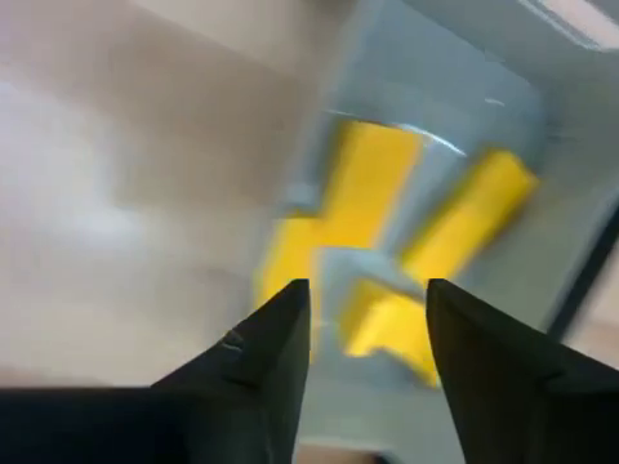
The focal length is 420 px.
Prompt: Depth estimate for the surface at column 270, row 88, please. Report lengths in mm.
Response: approx. 180 mm

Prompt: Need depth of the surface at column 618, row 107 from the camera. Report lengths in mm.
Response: approx. 162 mm

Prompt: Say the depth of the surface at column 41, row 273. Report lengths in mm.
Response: approx. 183 mm

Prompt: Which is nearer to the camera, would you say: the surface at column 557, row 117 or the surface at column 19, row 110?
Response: the surface at column 19, row 110

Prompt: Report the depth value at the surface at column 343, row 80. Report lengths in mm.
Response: approx. 186 mm

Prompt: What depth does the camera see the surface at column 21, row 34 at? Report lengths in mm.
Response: approx. 156 mm

